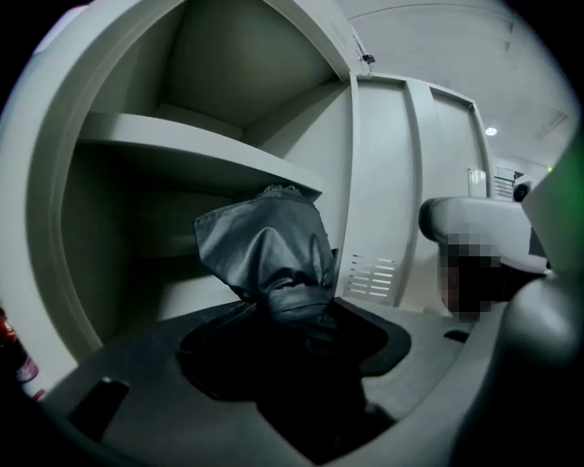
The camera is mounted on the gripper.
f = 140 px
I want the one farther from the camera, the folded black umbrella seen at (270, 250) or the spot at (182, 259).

the spot at (182, 259)

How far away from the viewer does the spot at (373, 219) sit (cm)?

18.1 centimeters

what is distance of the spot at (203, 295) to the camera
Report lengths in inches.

8.0 inches

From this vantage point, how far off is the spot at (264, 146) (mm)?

337 millimeters

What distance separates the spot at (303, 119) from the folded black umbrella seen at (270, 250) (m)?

0.301 meters

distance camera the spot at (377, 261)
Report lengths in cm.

18.1 centimeters

